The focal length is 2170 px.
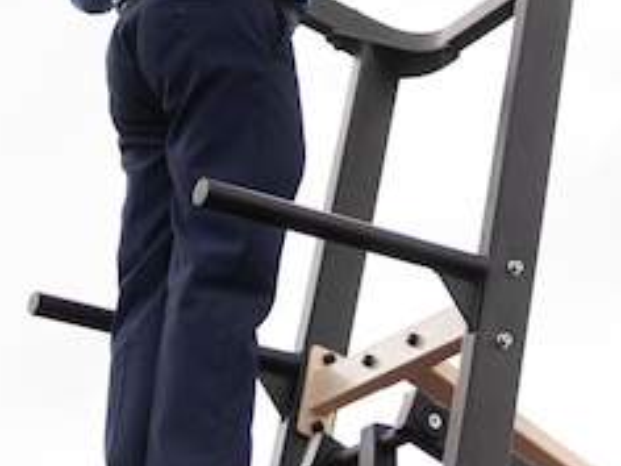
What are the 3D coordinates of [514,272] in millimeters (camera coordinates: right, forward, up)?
(280, 2978, -54)

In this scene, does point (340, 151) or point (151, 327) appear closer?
point (151, 327)

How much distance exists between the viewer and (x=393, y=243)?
286cm

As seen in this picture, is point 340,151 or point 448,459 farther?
point 340,151

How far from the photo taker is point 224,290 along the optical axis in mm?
3046

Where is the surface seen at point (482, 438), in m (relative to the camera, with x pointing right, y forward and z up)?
(0.23, 2.90, -0.27)

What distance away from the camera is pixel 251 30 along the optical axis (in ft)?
10.4

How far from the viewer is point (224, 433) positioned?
3000 mm

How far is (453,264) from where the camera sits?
9.58ft

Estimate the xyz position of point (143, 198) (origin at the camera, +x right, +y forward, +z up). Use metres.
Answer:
(-0.26, 3.32, 0.05)

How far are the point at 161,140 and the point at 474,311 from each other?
66 cm

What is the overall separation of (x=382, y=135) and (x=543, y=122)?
84cm

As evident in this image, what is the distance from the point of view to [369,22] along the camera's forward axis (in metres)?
3.91

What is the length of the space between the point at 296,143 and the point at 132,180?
0.31 metres

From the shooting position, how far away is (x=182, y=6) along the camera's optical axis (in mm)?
3166

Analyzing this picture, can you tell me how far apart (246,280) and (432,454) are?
0.38 metres

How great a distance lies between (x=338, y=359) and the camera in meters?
3.54

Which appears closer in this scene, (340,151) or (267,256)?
(267,256)

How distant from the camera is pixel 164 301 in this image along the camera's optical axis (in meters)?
3.23

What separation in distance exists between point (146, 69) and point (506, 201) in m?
0.59

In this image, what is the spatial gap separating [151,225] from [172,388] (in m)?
0.36
